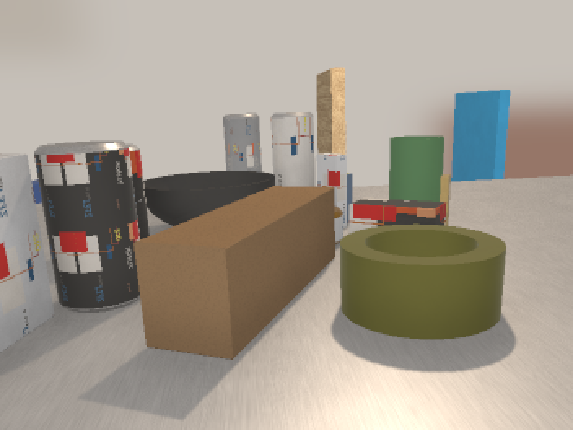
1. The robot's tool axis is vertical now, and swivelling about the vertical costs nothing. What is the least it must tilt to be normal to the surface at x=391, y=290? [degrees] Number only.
90
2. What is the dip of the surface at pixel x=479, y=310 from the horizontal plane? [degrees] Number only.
90
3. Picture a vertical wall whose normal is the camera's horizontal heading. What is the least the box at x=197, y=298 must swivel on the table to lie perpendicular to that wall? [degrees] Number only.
21
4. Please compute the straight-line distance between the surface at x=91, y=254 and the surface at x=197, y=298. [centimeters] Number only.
11.5
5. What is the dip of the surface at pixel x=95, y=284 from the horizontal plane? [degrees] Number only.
90
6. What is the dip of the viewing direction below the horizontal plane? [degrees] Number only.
11
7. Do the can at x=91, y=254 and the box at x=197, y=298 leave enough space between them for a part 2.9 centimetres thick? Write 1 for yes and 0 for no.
1
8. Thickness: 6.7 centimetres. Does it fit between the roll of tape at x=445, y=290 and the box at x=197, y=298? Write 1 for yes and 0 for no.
0
